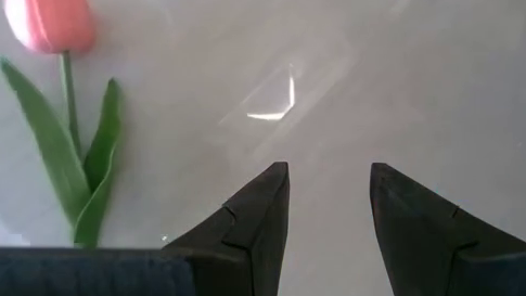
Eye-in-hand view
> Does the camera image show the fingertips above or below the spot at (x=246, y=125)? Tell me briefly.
The fingertips appear below the spot at (x=246, y=125) in the camera image.
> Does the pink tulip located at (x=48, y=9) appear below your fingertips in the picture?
No.
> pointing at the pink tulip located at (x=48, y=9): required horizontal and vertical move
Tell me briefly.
The move is 142 mm to the left and 48 mm up.
